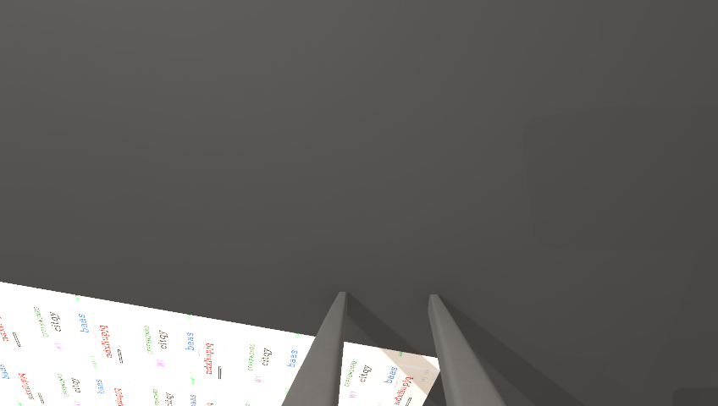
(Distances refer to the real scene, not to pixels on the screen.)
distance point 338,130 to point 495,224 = 7 centimetres
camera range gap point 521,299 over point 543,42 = 5 centimetres
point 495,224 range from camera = 14 centimetres
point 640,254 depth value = 14 centimetres
